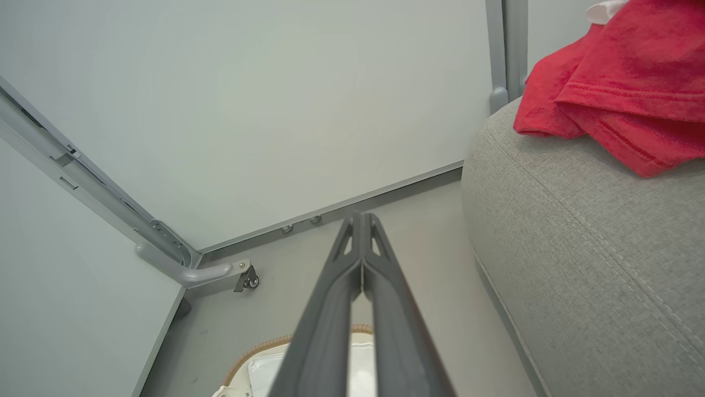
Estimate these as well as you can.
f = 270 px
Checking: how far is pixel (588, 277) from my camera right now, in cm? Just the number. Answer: 19.6
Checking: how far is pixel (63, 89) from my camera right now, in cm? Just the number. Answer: 53.3
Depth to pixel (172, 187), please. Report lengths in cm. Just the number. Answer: 70.9
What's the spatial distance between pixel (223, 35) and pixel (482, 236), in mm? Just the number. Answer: 576
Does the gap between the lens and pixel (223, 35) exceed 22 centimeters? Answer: yep
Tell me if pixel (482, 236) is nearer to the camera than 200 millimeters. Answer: nope
